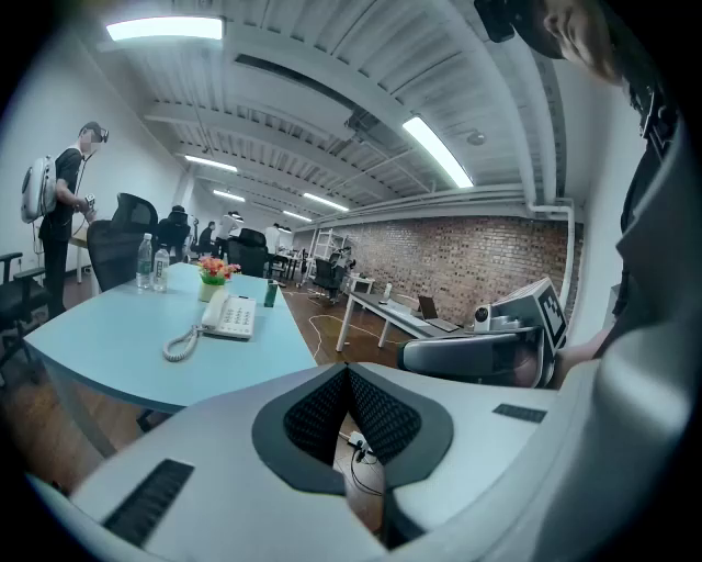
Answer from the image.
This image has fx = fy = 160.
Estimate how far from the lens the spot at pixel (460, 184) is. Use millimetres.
About 1693 millimetres.
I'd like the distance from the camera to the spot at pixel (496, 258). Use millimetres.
About 2046 millimetres.
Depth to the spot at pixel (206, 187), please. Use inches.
About 153.9 inches.
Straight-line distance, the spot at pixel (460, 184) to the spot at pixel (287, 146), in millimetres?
About 2763 millimetres.
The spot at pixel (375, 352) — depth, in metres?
About 2.098 metres.
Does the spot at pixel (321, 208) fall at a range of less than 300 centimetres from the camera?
No.
